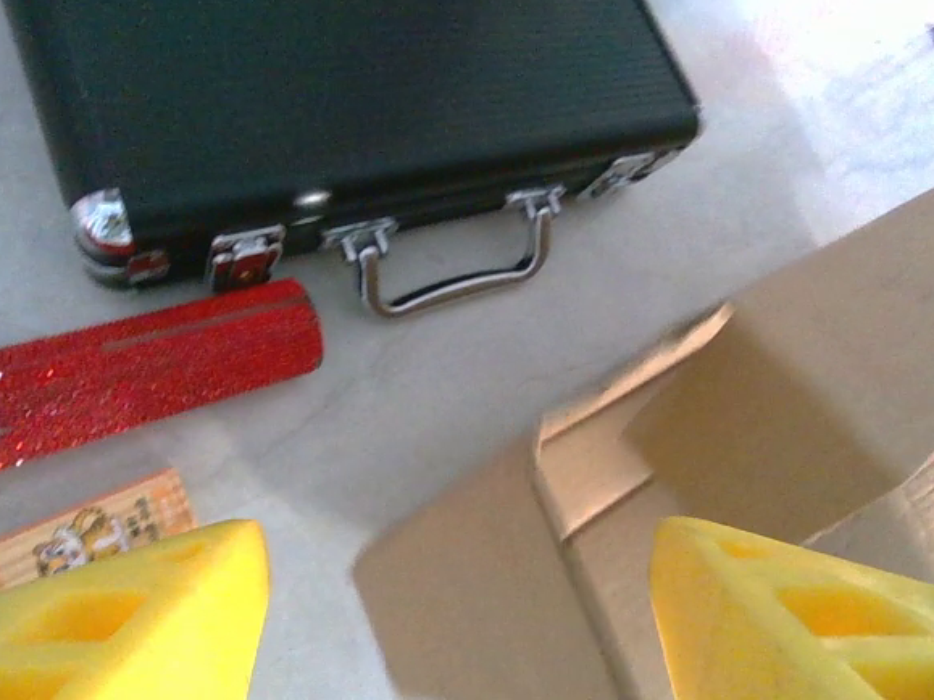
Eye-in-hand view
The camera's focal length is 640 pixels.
How far left or right should I steer the arm to line up with the metal handle at 363,241?
=> Left by 3.8 cm.
How far is it from the fingertips to the red glittery roll at 41,397?
=> 16.5 cm.
How should I move — left/right, up/down — so the gripper aims at the black case at 318,79?
=> Left by 5.1 cm and up by 4.8 cm.
How far is the black case at 318,79 beyond where the jaws currently end, along the gripper axis?
=> 18.6 cm.
How much more forward travel do the fingers need to be level with the metal handle at 363,241?
=> 18.3 cm.
